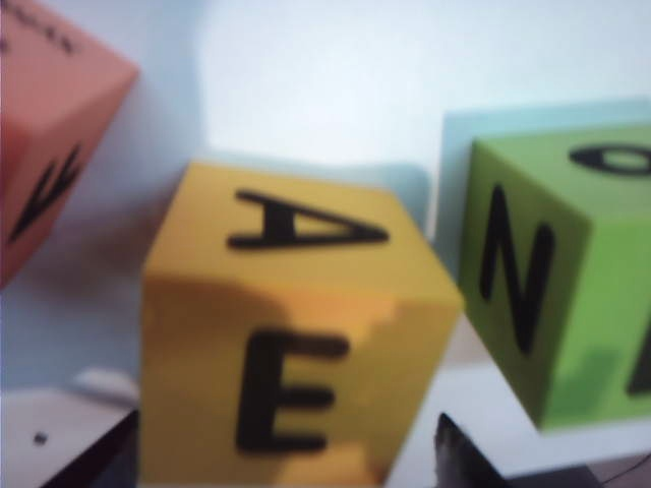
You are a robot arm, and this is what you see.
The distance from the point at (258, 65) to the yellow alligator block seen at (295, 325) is 6 centimetres.
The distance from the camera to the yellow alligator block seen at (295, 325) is 7 centimetres.
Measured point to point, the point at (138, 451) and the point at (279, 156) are 7 centimetres apart.
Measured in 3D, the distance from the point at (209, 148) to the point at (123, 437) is 6 centimetres.
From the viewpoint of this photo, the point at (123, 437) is 9 centimetres away.
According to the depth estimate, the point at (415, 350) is 8 centimetres from the camera.
